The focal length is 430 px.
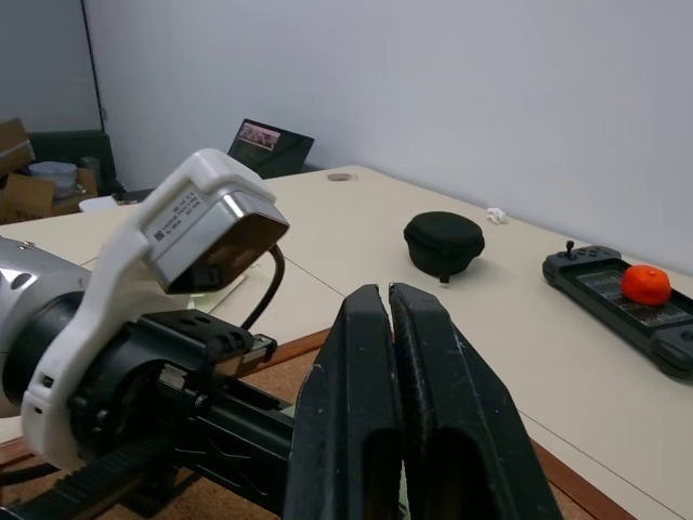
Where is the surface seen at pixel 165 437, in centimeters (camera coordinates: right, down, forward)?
(-5.2, 5.2, 12.4)

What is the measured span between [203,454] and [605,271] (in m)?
0.545

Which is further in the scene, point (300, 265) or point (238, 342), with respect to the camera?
point (300, 265)

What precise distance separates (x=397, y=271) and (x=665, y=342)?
0.893 ft

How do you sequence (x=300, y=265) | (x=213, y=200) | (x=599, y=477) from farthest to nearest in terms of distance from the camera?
1. (x=300, y=265)
2. (x=599, y=477)
3. (x=213, y=200)

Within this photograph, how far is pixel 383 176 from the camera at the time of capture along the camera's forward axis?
100.8 centimetres

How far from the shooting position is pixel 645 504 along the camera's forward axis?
264 mm

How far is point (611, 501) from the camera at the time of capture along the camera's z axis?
263 mm

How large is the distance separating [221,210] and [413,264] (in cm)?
43.9

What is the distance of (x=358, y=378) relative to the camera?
63mm

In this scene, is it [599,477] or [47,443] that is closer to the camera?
[47,443]

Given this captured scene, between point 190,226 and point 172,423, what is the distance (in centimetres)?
5.9

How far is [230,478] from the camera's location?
123 mm

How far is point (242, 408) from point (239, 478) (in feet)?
0.063

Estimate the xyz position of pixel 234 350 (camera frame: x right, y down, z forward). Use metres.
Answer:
(-0.035, 0.030, 0.142)

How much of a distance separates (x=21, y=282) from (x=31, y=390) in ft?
0.154

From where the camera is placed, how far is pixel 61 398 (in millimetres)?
125

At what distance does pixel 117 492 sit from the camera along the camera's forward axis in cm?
10.9

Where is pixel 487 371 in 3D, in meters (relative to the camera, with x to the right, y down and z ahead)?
(0.024, 0.018, 0.069)

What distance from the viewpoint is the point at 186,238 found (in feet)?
0.402

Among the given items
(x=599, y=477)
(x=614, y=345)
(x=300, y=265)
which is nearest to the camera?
(x=599, y=477)

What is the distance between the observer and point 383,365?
65mm
